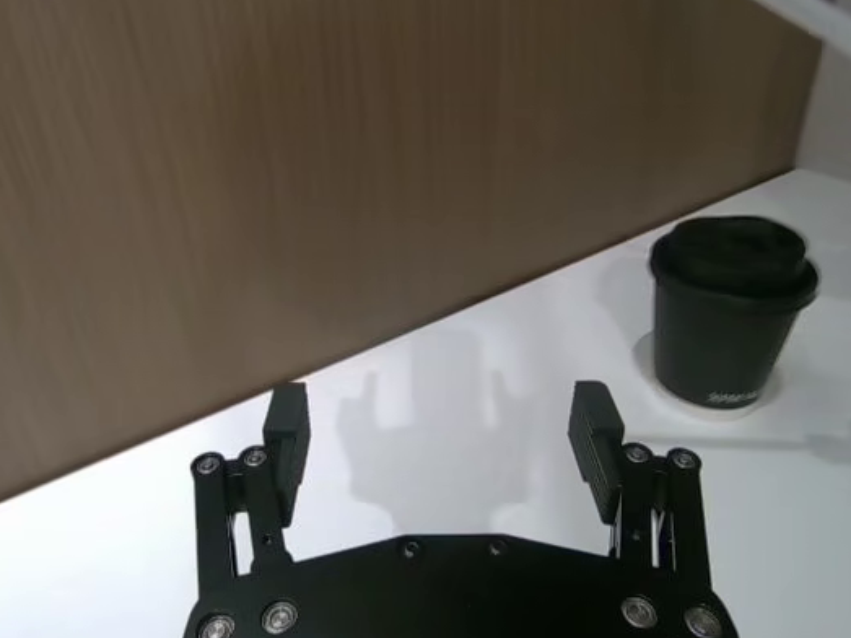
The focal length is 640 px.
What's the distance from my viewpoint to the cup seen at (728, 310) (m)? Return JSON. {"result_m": 0.334}
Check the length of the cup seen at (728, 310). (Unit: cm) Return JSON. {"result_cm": 11.3}
